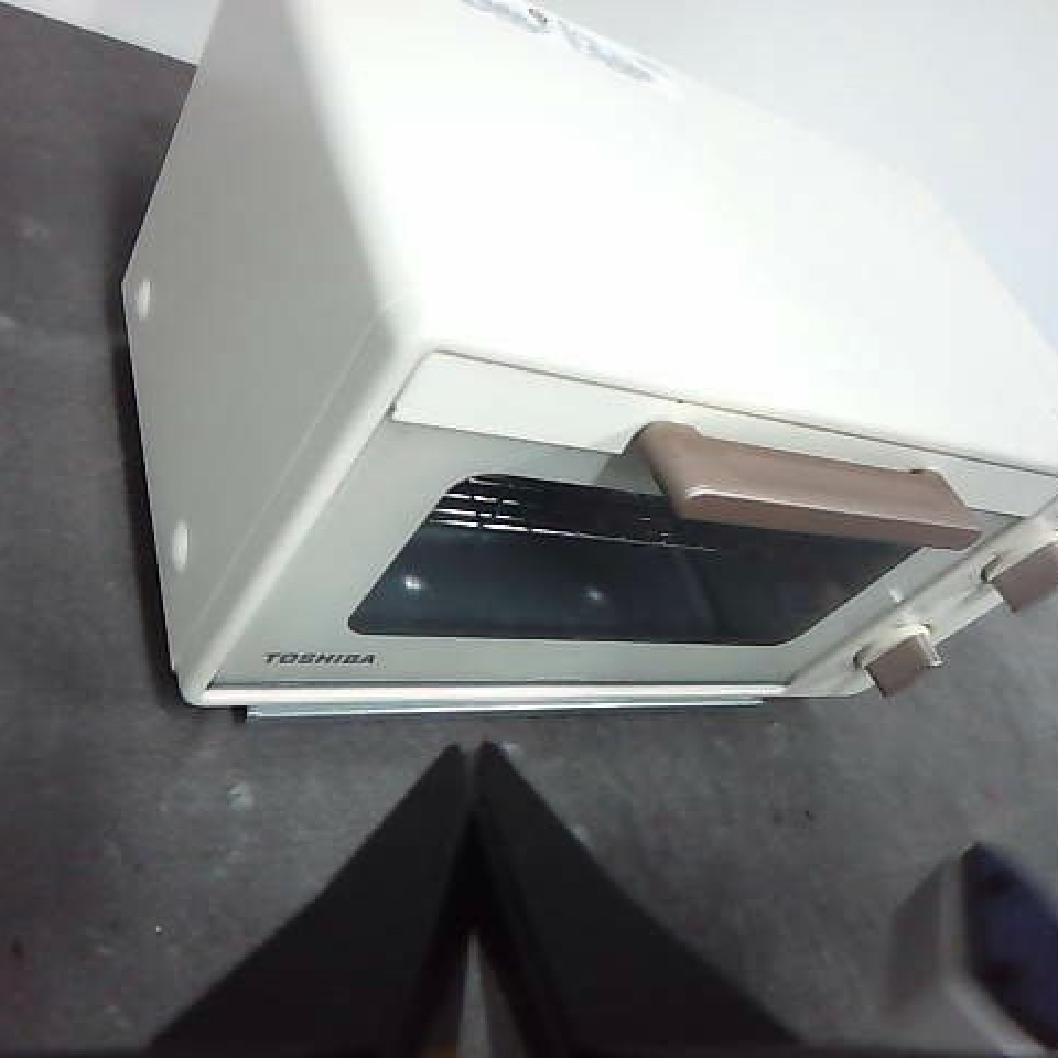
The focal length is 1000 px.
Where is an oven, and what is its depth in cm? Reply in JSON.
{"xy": [479, 289], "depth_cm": 24.3}
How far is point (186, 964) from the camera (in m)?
0.316
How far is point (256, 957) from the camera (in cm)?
7.8
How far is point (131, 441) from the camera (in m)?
0.438
